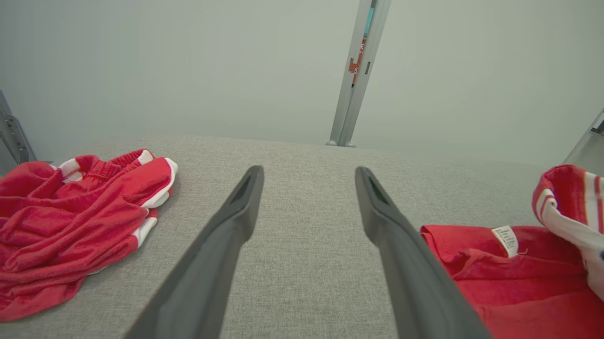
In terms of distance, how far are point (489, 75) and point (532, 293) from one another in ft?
2.397

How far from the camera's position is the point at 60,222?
0.179 m

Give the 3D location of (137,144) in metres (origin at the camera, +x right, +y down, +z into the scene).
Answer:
(-0.270, -0.029, 0.372)

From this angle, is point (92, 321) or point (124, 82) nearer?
point (92, 321)

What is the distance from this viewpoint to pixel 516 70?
2.290 feet

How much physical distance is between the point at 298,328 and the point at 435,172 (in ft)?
1.172

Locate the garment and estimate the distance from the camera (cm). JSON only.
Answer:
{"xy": [519, 282], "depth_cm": 21.8}

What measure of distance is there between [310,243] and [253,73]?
545 mm

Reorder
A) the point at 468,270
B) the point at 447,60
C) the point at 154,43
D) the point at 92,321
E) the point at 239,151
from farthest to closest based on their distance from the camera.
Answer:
1. the point at 447,60
2. the point at 154,43
3. the point at 239,151
4. the point at 468,270
5. the point at 92,321

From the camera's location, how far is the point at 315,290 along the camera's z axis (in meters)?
0.198

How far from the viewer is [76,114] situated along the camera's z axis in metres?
0.654

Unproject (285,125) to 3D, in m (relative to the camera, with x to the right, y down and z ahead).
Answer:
(-0.051, -0.119, 0.733)

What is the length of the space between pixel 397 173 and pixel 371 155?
69 millimetres

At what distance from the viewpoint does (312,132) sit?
0.755m

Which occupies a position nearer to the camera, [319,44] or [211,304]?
[211,304]

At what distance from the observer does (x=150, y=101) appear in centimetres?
65.7

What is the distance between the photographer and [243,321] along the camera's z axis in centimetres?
17.2

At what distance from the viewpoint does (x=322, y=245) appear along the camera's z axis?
23.6cm
